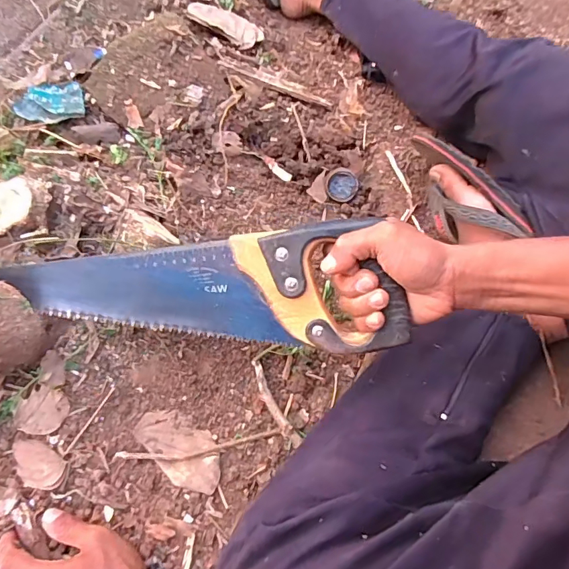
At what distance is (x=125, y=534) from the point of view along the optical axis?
38.4cm

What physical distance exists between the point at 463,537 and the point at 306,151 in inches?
17.51

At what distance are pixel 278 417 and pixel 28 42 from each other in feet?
2.037

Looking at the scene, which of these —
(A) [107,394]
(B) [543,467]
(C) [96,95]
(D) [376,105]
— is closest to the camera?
(B) [543,467]

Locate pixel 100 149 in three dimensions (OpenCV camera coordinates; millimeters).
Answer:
(-234, -172, 539)

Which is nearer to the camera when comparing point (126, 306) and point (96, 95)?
point (126, 306)

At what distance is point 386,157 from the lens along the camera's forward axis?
0.569 meters

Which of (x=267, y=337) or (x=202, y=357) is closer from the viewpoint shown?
(x=267, y=337)

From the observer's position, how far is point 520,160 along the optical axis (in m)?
0.489

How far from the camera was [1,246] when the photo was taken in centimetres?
44.8

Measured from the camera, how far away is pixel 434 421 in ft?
1.234

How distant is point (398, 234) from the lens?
1.087ft

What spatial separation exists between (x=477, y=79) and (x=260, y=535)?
0.506 metres

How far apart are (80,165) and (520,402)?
559mm

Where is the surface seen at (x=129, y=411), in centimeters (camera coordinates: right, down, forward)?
(-15.8, 12.9, 43.2)

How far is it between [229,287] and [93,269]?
0.128 m

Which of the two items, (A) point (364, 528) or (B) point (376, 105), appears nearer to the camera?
(A) point (364, 528)

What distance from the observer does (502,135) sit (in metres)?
0.488

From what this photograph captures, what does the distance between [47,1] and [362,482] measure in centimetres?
95.5

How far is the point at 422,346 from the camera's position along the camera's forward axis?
1.502ft

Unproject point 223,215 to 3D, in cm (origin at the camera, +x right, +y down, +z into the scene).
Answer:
(-7.5, -8.4, 51.9)

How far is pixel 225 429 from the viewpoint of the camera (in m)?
0.441

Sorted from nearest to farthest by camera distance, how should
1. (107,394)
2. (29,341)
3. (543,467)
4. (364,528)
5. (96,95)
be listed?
(364,528)
(543,467)
(29,341)
(107,394)
(96,95)
